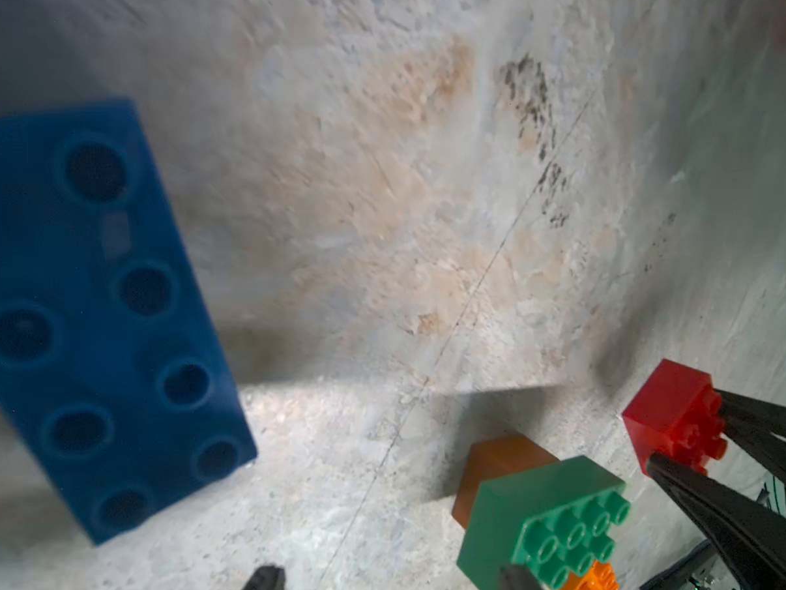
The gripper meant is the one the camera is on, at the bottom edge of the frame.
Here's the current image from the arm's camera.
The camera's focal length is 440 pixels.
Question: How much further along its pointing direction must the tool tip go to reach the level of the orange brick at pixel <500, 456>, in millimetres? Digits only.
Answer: 65

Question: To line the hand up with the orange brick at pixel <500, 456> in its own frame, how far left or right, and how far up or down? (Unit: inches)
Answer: right 1.6, down 1.0

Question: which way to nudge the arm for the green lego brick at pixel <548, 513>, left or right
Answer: right

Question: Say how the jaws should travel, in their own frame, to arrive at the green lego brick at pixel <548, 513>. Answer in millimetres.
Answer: right 49, down 21, forward 36

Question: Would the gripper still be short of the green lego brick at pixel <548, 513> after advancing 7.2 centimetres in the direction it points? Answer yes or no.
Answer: no

